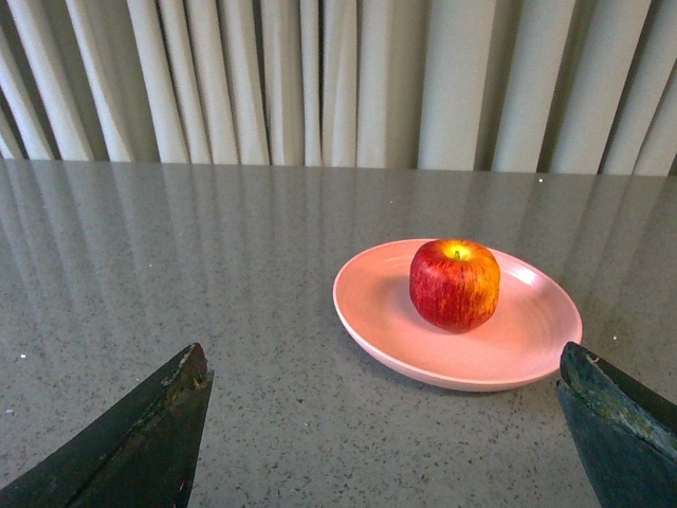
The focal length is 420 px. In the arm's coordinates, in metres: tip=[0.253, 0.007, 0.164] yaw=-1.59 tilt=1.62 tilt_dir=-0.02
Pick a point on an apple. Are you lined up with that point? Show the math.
Apple: at (455, 284)
Spot straight below the gripper: below the picture
Error right in the picture ≈ 0.080 m
Error up in the picture ≈ 0.183 m
Picture right, in the arm's axes = (cos(yaw), sin(yaw)) = (cos(-1.59), sin(-1.59)) = (-0.019, -1.000)
Picture up, in the arm's axes = (-sin(yaw), cos(yaw)) = (1.000, -0.019)
Move = error right · picture right + error up · picture up = 0.080 · (-0.019, -1.000) + 0.183 · (1.000, -0.019) = (0.181, -0.083) m
Goal = tip + move = (0.253, 0.007) + (0.181, -0.083) = (0.434, -0.076) m
Distance to move = √(0.181² + (-0.083)²) = 0.199 m
Lined up (within 0.02 m)? 0.199 ≥ 0.02, so no
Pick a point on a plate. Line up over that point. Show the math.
Plate: at (529, 339)
Spot straight below the gripper: below the picture
Error right in the picture ≈ 0.146 m
Error up in the picture ≈ 0.182 m
Picture right, in the arm's axes = (cos(yaw), sin(yaw)) = (cos(-1.59), sin(-1.59)) = (-0.019, -1.000)
Picture up, in the arm's axes = (-sin(yaw), cos(yaw)) = (1.000, -0.019)
Move = error right · picture right + error up · picture up = 0.146 · (-0.019, -1.000) + 0.182 · (1.000, -0.019) = (0.179, -0.149) m
Goal = tip + move = (0.253, 0.007) + (0.179, -0.149) = (0.432, -0.142) m
Distance to move = √(0.179² + (-0.149)²) = 0.233 m
Already lined up (within 0.02 m)? 0.233 ≥ 0.02, so no
